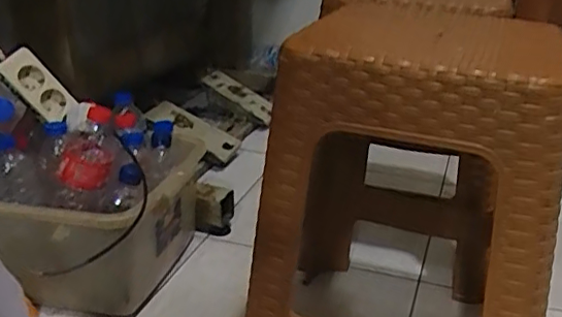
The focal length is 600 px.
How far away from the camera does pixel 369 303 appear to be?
97.5 centimetres

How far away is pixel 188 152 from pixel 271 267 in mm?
461

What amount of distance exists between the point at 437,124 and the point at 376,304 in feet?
1.662

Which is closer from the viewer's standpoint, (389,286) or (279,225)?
(279,225)

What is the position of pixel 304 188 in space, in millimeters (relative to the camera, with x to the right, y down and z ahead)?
(24, 31, 614)

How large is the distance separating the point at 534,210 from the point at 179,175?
73.4 centimetres

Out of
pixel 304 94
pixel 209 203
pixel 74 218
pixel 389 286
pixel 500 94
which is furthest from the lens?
pixel 209 203

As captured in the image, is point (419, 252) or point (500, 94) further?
point (419, 252)

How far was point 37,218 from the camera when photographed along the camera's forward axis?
0.879m

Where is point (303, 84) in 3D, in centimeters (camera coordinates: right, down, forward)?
(2.2, -7.0, 56.6)

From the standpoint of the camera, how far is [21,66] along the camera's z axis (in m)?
0.898

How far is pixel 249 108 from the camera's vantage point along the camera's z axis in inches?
68.78

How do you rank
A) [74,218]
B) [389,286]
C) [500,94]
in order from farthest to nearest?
[389,286], [74,218], [500,94]

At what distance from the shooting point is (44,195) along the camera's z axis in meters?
0.907

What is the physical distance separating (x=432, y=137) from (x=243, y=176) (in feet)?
3.067

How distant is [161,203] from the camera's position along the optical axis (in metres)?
0.919

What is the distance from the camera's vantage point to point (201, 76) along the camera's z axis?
71.42 inches

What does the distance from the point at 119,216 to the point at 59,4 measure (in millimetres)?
465

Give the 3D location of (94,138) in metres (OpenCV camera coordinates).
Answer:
(-0.265, -0.028, 0.872)

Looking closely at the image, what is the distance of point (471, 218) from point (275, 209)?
1.287 feet

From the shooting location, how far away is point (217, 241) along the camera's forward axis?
1178mm

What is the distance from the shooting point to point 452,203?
34.81 inches

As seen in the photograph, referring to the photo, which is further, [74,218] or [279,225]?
[74,218]
